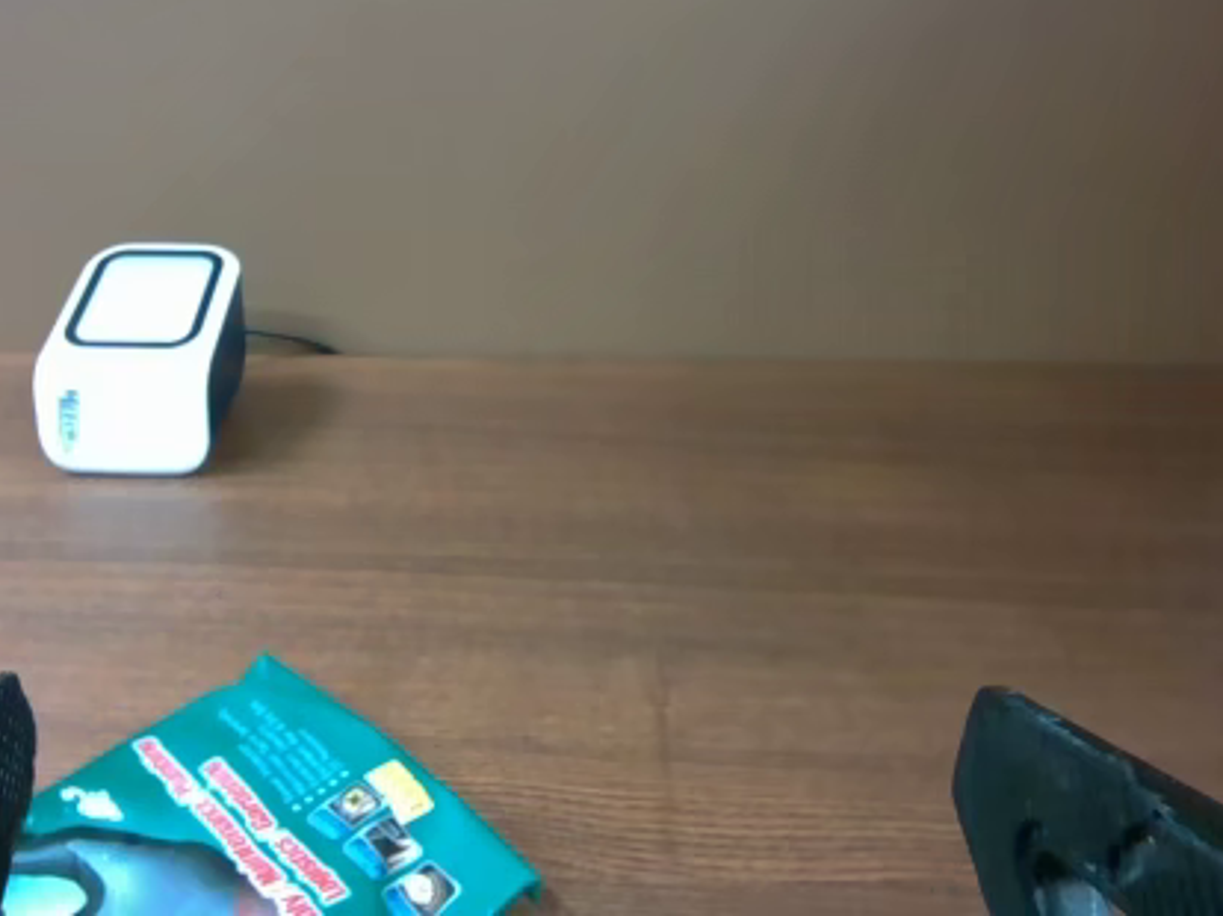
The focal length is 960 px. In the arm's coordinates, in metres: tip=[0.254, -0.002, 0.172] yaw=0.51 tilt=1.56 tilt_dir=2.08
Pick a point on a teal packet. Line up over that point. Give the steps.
Teal packet: pixel (258, 811)
Spot straight below the gripper: below the picture
Offset right in the picture ≈ -0.069 m
Offset up in the picture ≈ 0.129 m
Picture right, in the arm's axes = (cos(yaw), sin(yaw)) = (cos(0.51), sin(0.51)) = (0.873, 0.488)
Picture up, in the arm's axes = (-sin(yaw), cos(yaw)) = (-0.488, 0.873)
Move = offset right × picture right + offset up × picture up = -0.069 × (0.873, 0.488) + 0.129 × (-0.488, 0.873) = (-0.123, 0.079) m
Goal = tip + move = (0.254, -0.002) + (-0.123, 0.079) = (0.131, 0.077) m
Length of the move = √((-0.123)² + 0.079²) = 0.146 m
Lined up already (within 0.02 m)? 0.146 ≥ 0.02, so no
